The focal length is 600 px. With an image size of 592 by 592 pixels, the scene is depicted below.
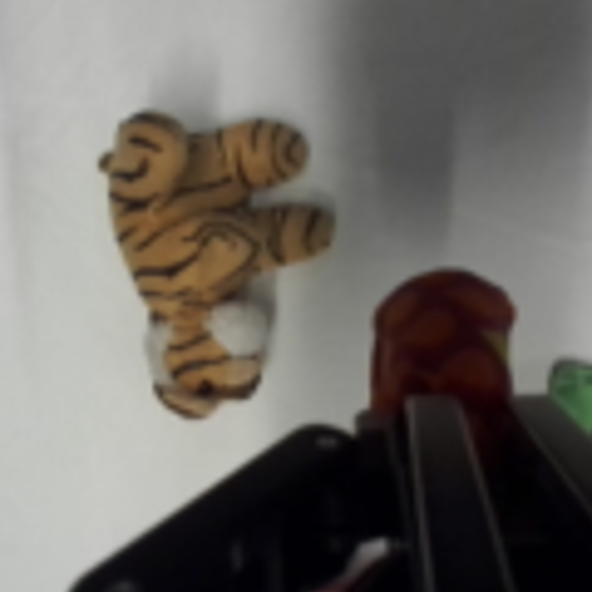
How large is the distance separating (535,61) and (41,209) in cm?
25.1

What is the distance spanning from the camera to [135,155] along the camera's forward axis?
22.6 cm

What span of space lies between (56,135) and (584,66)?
253 millimetres

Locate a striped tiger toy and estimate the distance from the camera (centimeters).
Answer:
(204,254), 24.1 centimeters

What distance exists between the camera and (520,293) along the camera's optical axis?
293 millimetres

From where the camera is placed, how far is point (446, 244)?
0.958 ft

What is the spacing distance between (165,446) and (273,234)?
139 mm

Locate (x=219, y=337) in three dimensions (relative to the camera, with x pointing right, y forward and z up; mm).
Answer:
(-33, 259, -18)

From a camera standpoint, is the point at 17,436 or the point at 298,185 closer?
the point at 298,185

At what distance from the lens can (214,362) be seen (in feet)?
0.854

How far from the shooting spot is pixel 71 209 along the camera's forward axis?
1.014ft

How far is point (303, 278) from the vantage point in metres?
0.304

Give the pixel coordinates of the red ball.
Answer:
(441, 333)

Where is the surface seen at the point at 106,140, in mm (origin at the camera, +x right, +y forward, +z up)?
(-94, 300, 77)

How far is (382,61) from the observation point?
27.7 cm

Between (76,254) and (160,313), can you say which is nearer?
(160,313)

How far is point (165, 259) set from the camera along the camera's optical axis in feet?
0.816

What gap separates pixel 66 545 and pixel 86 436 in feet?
0.235

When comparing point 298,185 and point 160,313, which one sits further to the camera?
point 298,185
